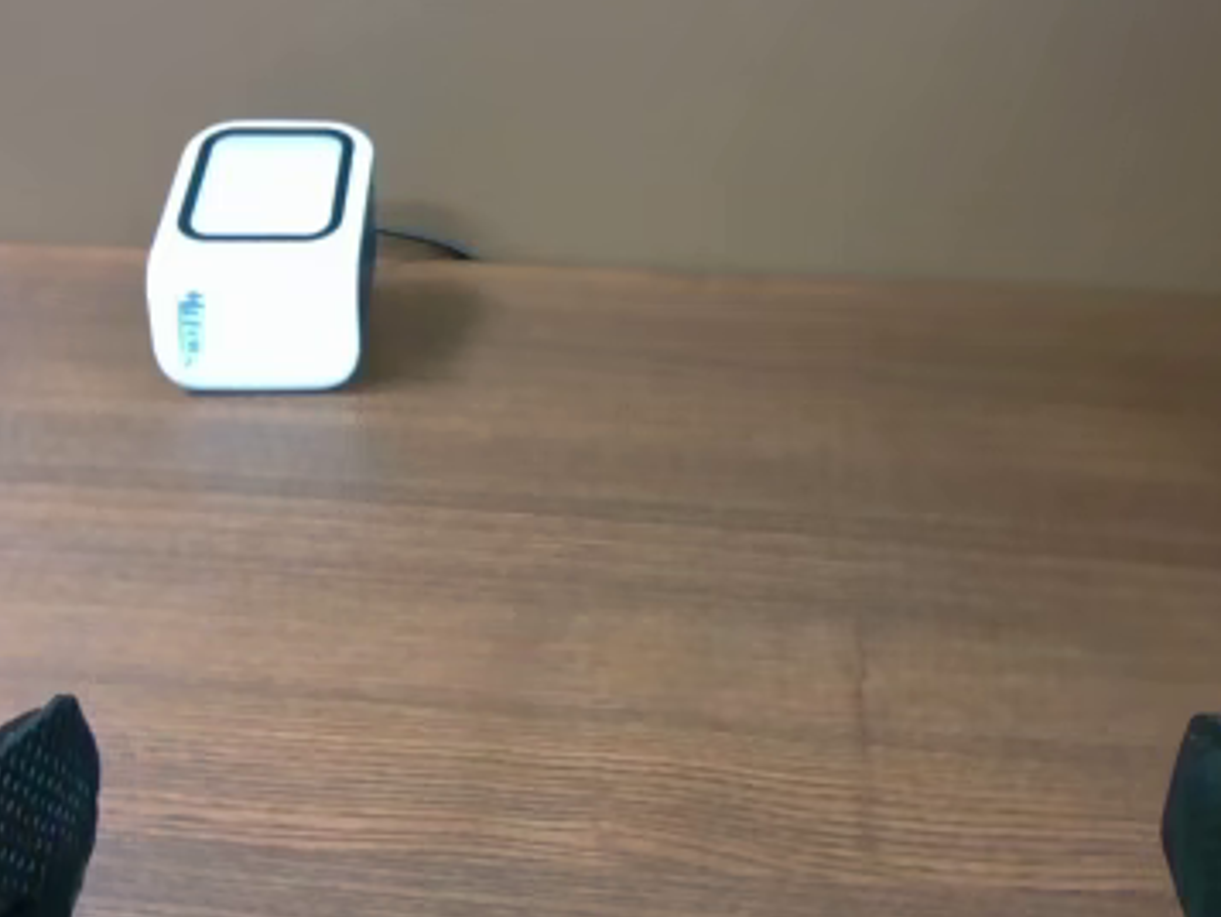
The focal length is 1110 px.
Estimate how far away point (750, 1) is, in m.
0.566
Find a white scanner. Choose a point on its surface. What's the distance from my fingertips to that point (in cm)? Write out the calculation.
Where the fingertips would meet: at (630, 766), depth ≈ 9.5 cm
White scanner: at (268, 230), depth ≈ 48.9 cm
Ahead = object depth − fingertip depth = 48.9 − 9.5 = 39.4 cm
Right of the fingertips ≈ -16.0 cm
Down from the fingertips ≈ -9.1 cm
Straight-line distance = √(ahead² + right² + down²) = √(39.4² + (-16.0)² + (-9.1)²) = 43.5 cm
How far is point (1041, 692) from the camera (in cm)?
34.8
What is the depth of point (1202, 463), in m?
0.472
